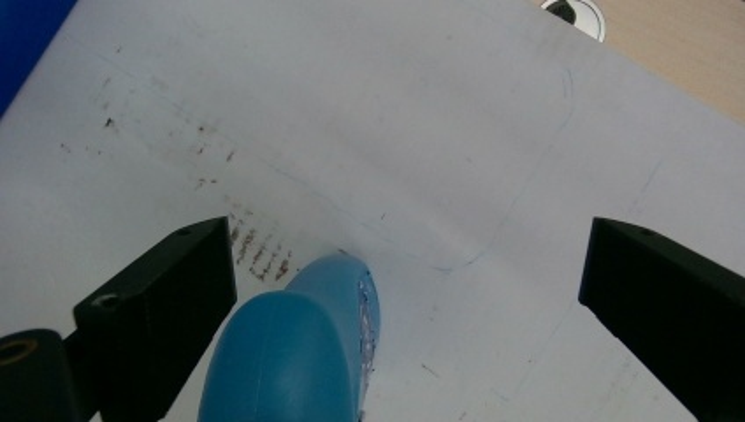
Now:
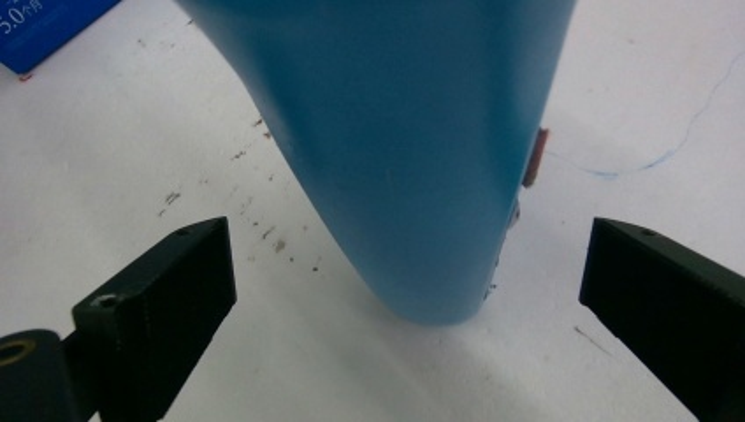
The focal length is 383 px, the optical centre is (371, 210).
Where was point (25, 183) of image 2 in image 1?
[21, 294]
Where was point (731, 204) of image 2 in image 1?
[508, 287]
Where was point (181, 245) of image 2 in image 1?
on the gripper
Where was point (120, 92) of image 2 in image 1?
[68, 203]
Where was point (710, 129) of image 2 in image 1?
[506, 234]
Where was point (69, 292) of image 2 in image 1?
hidden
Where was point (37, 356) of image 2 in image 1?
on the gripper
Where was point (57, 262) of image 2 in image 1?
hidden
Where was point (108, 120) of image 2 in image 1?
[70, 233]
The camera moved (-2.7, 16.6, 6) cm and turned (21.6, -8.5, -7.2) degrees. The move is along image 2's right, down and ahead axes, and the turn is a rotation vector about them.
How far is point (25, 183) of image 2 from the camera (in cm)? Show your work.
Same point in image 1: (21, 294)
Lens distortion: small
Without the rotation = (21, 294) rotated by (-21.6, 8.5, 7.2) degrees = (59, 399)
Disparity in y = 399 - 183 = 216 px
Pixels from centre = 399 - 210 = 189 px
Depth = (focal length * move down - pixels from centre * move ahead) / disparity = (383 * 16.6 - 189 * 6) / 216 = (6357.8 - 1134) / 216 = 5223.8 / 216 = 24.2 cm
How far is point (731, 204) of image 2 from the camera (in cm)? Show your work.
Same point in image 1: (508, 287)
Lens distortion: small
Without the rotation = (508, 287) rotated by (-21.6, 8.5, 7.2) degrees = (586, 499)
Disparity in y = 499 - 204 = 295 px
Pixels from centre = 499 - 210 = 289 px
Depth = (focal length * move down - pixels from centre * move ahead) / disparity = (383 * 16.6 - 289 * 6) / 295 = (6357.8 - 1734) / 295 = 4623.8 / 295 = 15.7 cm
